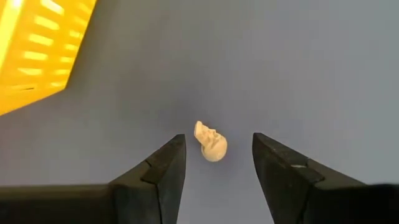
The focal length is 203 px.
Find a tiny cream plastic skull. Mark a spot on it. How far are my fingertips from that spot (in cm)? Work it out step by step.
Where the fingertips would meet: pixel (217, 146), depth: about 10.9 cm
Tiny cream plastic skull: pixel (211, 142), depth: about 11.7 cm
Forward = object depth - fingertip depth = 11.7 - 10.9 = 0.8 cm
Right of the fingertips: about -0.3 cm
Down from the fingertips: about -0.1 cm
Distance = sqrt(forward^2 + right^2 + down^2) = sqrt(0.8^2 + (-0.3)^2 + (-0.1)^2) = 0.9 cm
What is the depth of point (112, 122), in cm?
12.5
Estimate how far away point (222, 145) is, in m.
0.119
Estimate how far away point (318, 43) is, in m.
0.121
